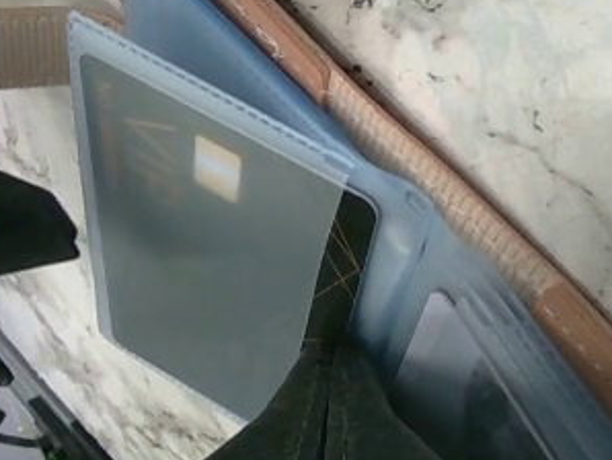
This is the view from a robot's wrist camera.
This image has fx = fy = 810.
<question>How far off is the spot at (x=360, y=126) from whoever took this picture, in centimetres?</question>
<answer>Roughly 11 centimetres.</answer>
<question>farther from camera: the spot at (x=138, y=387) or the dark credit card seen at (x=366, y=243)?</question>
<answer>The more distant is the spot at (x=138, y=387).</answer>
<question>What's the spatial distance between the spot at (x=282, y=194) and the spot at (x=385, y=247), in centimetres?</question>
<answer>Looks like 2 centimetres.</answer>
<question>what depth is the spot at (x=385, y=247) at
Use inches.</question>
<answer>Close to 5 inches.</answer>
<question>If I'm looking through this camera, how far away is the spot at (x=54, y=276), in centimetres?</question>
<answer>37 centimetres.</answer>
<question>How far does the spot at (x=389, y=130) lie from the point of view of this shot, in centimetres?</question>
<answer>I'd say 11 centimetres.</answer>
